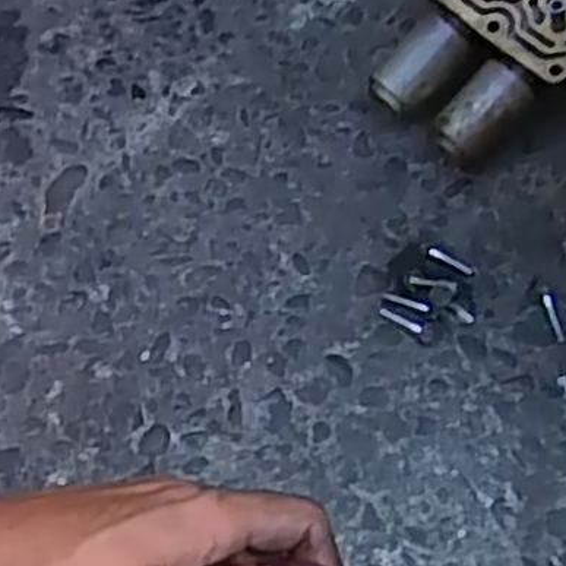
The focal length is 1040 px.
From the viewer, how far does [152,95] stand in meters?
0.622

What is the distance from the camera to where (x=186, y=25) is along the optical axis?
0.651 m

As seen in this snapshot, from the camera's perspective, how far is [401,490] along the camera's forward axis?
509 mm

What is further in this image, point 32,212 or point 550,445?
point 32,212

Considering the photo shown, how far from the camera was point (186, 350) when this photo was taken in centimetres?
54.3

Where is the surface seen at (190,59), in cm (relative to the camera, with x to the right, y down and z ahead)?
(-5.7, -13.8, 63.5)

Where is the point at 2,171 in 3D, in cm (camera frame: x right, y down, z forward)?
(-16.3, -6.5, 59.6)

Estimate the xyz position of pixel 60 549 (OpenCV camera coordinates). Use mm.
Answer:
(-70, 84, 326)

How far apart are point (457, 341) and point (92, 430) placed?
19.3cm

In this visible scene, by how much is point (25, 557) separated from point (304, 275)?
27.3cm

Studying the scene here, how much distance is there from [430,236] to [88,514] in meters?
0.297

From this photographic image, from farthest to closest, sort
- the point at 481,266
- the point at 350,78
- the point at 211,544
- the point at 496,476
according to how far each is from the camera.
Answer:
1. the point at 350,78
2. the point at 481,266
3. the point at 496,476
4. the point at 211,544

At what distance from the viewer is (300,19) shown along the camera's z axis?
2.142 ft

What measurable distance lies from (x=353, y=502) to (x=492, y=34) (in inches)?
10.34

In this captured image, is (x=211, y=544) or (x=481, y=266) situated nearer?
(x=211, y=544)

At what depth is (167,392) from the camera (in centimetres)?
53.3

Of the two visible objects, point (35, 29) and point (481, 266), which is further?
point (35, 29)

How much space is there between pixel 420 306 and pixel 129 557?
25.8cm

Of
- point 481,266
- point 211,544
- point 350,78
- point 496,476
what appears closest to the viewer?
point 211,544

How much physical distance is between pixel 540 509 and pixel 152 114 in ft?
1.020

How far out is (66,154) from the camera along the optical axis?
60.0 cm

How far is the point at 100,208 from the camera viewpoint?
22.99 inches

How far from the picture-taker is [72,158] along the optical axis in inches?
23.55
